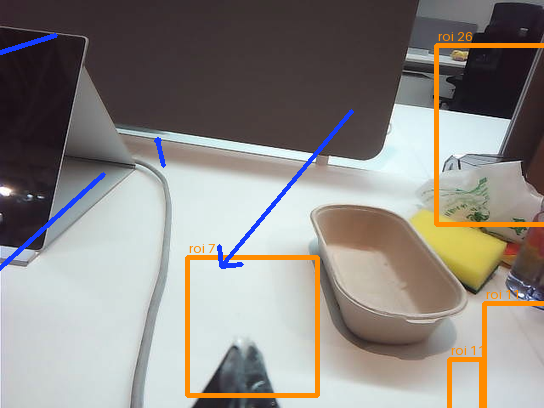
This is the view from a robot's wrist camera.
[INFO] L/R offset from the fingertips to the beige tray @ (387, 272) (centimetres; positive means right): 12
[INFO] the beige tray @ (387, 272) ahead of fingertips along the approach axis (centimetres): 26
